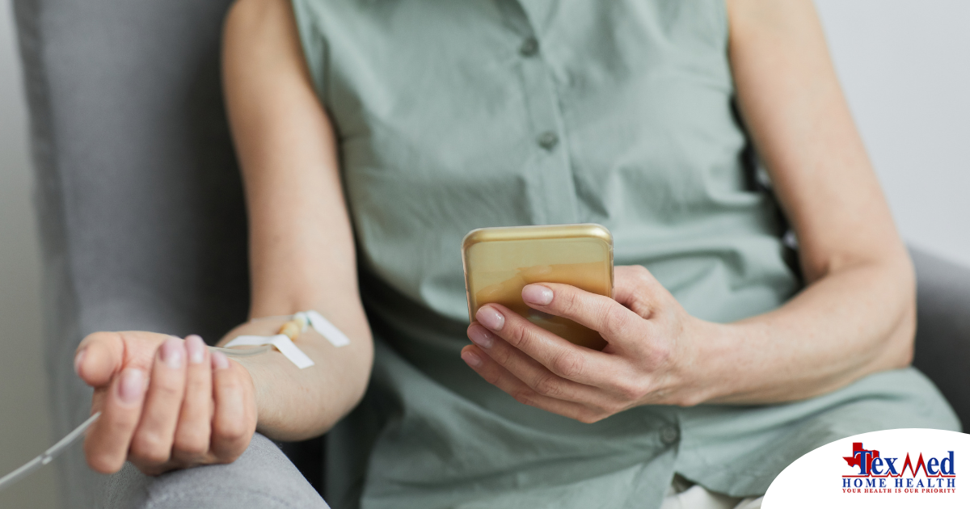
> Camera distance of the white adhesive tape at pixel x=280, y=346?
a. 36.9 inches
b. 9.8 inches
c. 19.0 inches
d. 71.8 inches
c. 19.0 inches
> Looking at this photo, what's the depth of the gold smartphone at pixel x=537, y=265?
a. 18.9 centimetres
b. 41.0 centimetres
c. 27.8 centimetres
b. 41.0 centimetres
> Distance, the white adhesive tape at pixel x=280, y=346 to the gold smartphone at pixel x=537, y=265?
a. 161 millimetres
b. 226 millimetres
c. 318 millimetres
a. 161 millimetres
